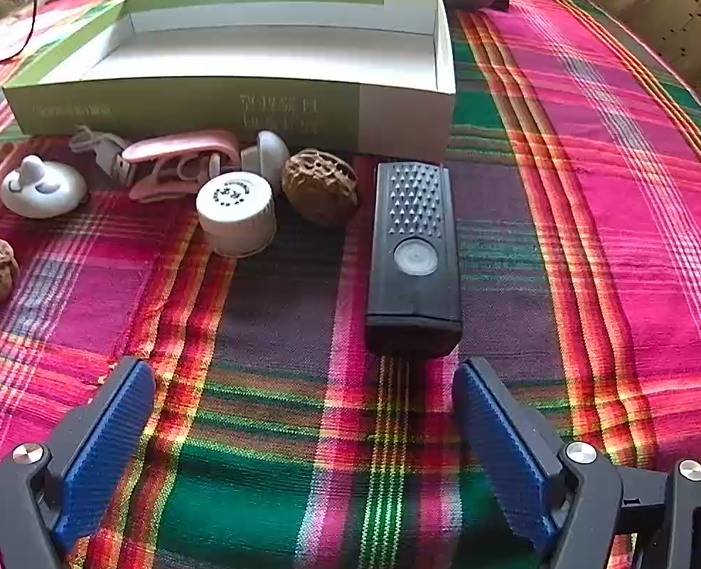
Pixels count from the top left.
From the viewpoint of this photo, the green box at [231, 105] is 6.7 inches away.
From the lens, pixel [354, 167] is about 7.1 inches away.
Relative to the camera, pixel [571, 467] sits at a depth of 2.8 inches.
In camera coordinates, pixel [500, 536] has a depth of 3.9 inches.
